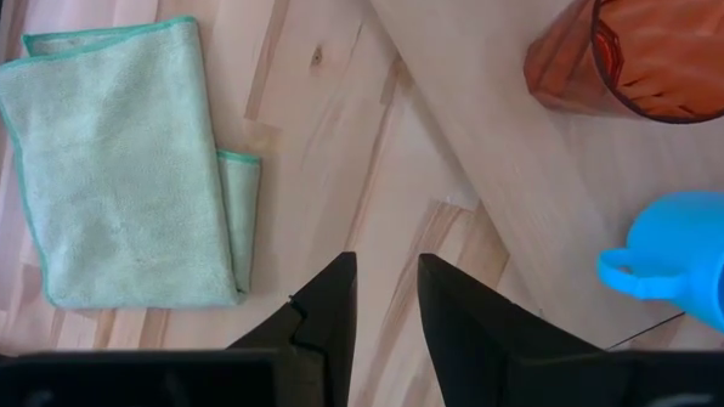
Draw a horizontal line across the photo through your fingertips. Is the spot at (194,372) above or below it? Below.
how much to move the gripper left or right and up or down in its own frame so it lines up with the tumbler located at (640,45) Right 6.8 inches, then up 2.5 inches.
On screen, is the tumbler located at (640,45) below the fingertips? No.
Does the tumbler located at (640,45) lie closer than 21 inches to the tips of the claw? Yes.
